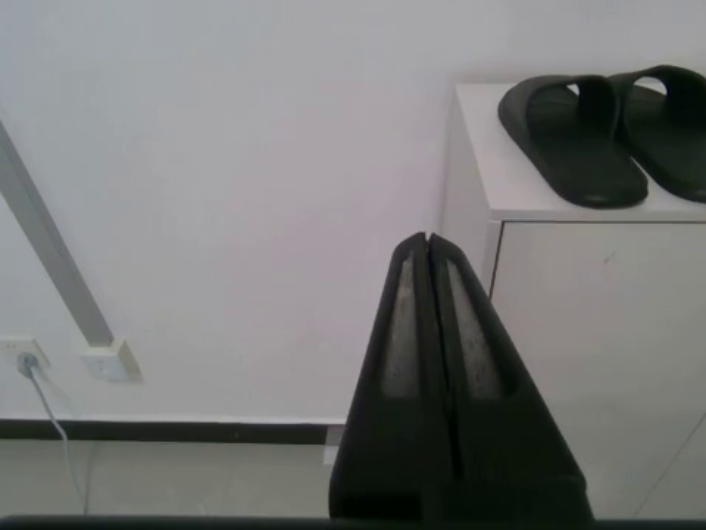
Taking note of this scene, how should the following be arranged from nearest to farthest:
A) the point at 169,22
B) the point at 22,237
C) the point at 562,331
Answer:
the point at 562,331 → the point at 169,22 → the point at 22,237

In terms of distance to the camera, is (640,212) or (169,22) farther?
(169,22)

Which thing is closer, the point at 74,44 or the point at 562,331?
the point at 562,331

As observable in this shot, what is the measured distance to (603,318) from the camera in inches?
12.95

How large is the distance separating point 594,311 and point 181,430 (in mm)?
775

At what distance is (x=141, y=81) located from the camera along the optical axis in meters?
0.501

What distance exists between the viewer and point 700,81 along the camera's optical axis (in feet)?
1.078

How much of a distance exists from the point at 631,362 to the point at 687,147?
16.5 cm

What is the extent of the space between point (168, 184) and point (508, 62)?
1.308 feet

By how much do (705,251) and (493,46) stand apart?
28.2 centimetres

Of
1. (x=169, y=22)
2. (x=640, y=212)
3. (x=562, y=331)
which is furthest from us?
(x=169, y=22)

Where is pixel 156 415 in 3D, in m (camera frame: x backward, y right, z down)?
(-0.864, -0.347, 0.267)

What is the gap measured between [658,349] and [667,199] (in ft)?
0.428

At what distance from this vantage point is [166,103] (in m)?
0.514

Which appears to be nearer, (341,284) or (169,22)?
(169,22)

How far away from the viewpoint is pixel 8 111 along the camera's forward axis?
1.740 ft

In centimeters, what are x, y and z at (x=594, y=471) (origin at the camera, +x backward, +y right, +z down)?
(-46.8, 24.7, 21.2)

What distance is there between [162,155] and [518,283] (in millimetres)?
423

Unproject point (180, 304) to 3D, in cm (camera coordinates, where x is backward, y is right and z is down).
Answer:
(-69.1, -24.4, 5.5)

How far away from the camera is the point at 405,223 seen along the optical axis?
584 millimetres

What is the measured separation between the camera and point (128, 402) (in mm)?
843

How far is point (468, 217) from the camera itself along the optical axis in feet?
1.184

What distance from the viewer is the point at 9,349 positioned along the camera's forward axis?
30.34 inches
